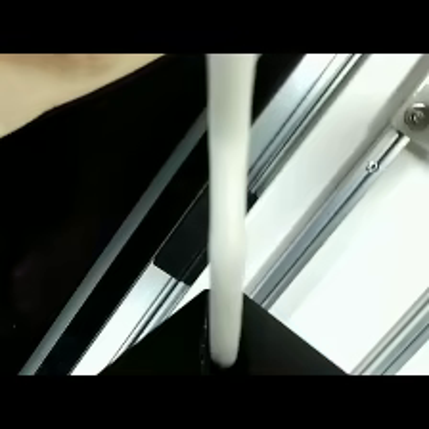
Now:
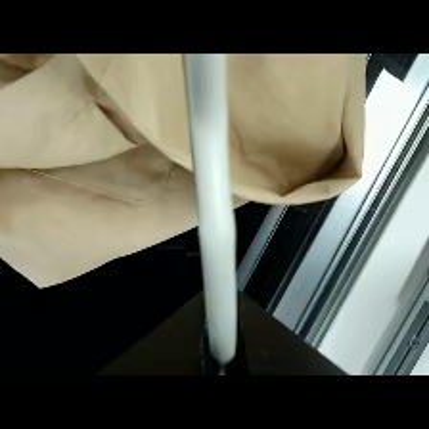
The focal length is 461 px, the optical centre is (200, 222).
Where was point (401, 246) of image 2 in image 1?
[369, 78]
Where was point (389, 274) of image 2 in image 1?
[353, 107]
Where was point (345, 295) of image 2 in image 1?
[308, 123]
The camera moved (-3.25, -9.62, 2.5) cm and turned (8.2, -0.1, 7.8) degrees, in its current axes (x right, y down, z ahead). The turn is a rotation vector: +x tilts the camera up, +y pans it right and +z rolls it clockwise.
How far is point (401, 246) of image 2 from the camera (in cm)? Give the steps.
Same point in image 1: (369, 78)
Lens distortion: small
Corrected for the turn = (369, 78) rotated by (-8.2, 0.1, -7.8) degrees = (348, 127)
Disparity in y = 127 - 246 = -119 px
Pixels from centre = 127 - 222 = -95 px
Depth = (focal length * move down - pixels from centre * move ahead) / disparity = (461 * (-9.62) - (-95) * 2.5) / (-119) = (-4434.82 - (-237.5)) / (-119) = -4197.32 / (-119) = 35.3 cm
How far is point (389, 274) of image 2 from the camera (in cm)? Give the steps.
Same point in image 1: (353, 107)
Lens distortion: small
Corrected for the turn = (353, 107) rotated by (-8.2, 0.1, -7.8) degrees = (337, 156)
Disparity in y = 156 - 274 = -118 px
Pixels from centre = 156 - 222 = -66 px
Depth = (focal length * move down - pixels from centre * move ahead) / disparity = (461 * (-9.62) - (-66) * 2.5) / (-118) = (-4434.82 - (-165)) / (-118) = -4269.82 / (-118) = 36.2 cm
